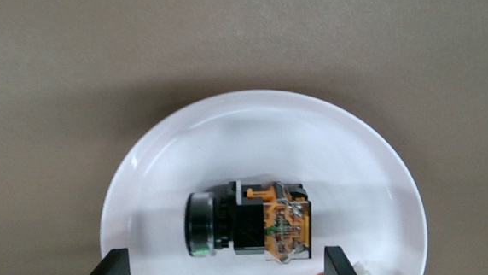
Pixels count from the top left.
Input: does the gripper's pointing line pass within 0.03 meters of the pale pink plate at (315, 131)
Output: no
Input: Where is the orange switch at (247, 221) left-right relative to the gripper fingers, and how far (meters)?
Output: right: 0.01 meters
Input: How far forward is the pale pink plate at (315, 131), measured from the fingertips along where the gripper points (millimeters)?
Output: 30 millimeters
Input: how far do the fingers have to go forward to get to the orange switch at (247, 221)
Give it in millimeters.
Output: 13 millimeters
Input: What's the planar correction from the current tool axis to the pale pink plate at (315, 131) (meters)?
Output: right: 0.05 meters, then up: 0.06 meters
